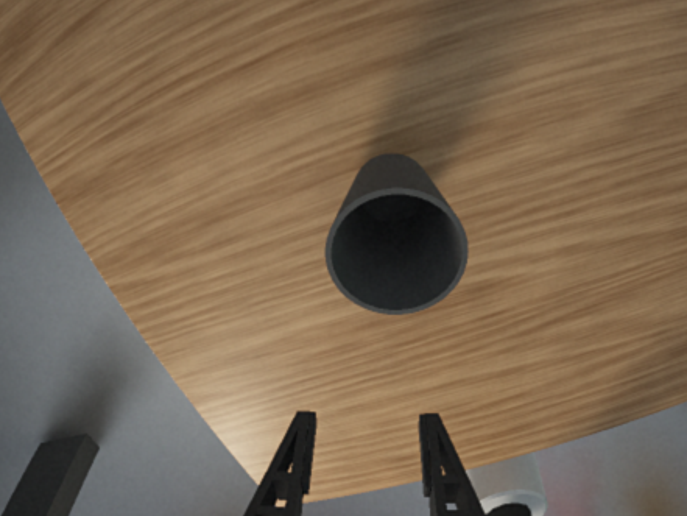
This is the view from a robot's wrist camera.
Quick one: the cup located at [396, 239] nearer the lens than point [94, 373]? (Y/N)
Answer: Y.
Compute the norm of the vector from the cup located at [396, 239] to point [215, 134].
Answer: 133 mm.
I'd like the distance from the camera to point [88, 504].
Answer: 1872 mm.
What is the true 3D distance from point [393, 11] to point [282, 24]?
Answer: 64 mm.
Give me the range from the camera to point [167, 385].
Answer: 1452 mm.
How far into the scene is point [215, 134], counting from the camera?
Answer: 308 mm.
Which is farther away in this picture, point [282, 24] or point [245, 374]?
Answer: Point [245, 374].
